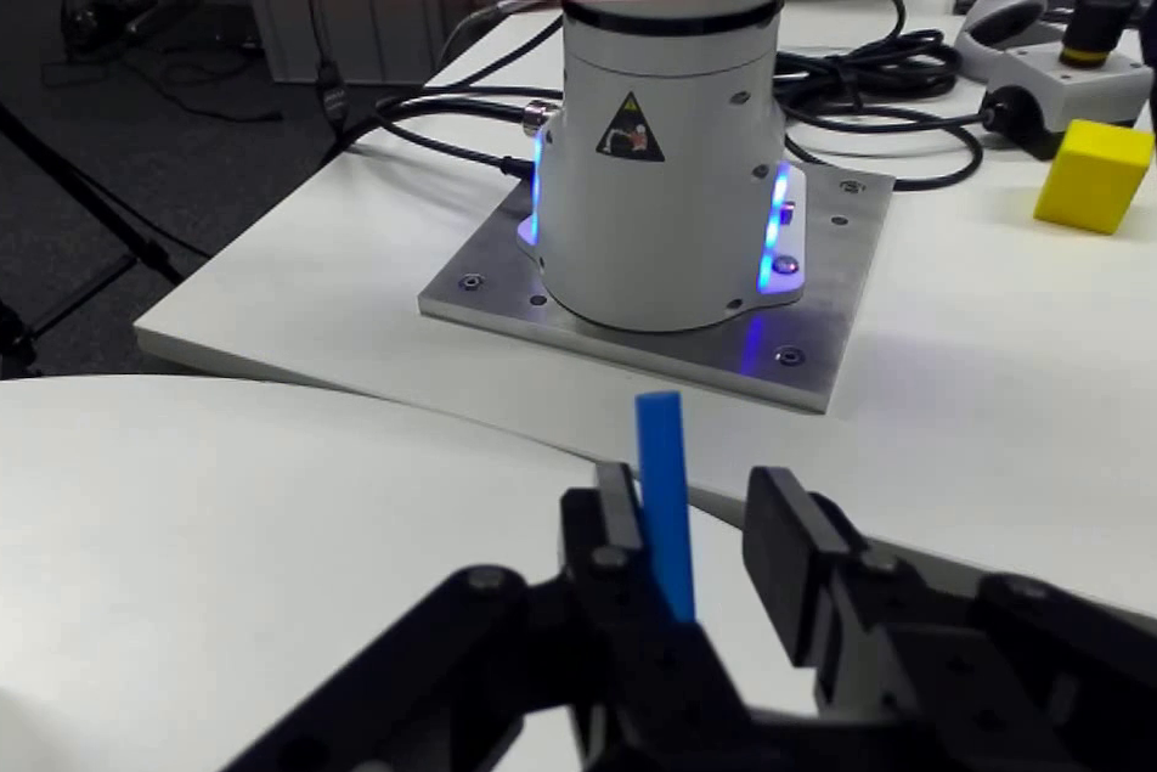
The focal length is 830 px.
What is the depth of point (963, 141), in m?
0.649
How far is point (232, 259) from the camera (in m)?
0.588
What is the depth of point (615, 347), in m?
0.481
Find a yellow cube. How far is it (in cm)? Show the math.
Position in the image: (1102, 159)
Endpoints: (1076, 226), (1116, 126)
Span in the image = √((1116 − 1076)² + (226 − 126)²) = 108 px
Physical span ≈ 6.7 cm
Depth = focal length × physical span ÷ span in the image = 830 × 6.7 ÷ 108 = 51.5 cm
